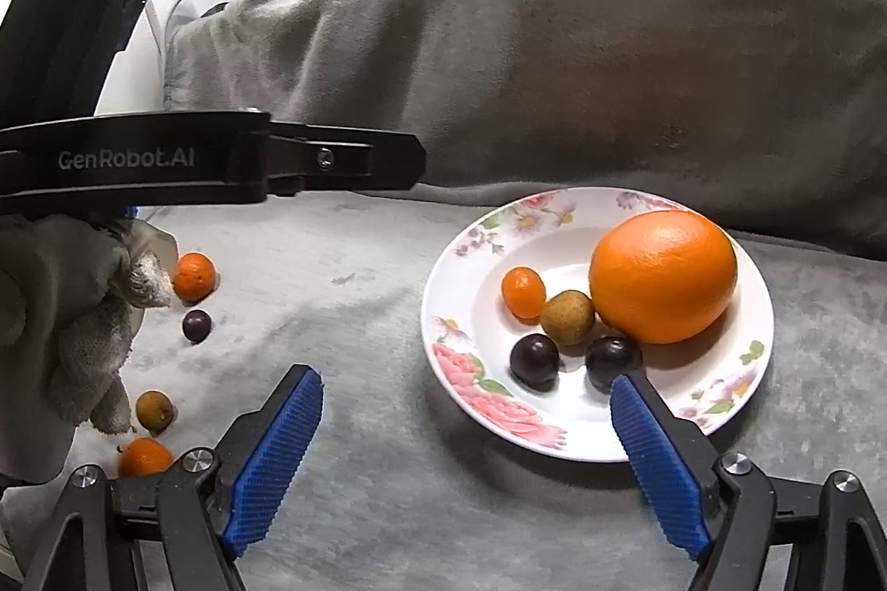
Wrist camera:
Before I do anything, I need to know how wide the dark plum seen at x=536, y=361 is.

0.9 in

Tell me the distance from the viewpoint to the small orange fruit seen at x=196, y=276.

11.4 in

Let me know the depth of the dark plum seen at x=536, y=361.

7.5 in

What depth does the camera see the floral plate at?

6.6 in

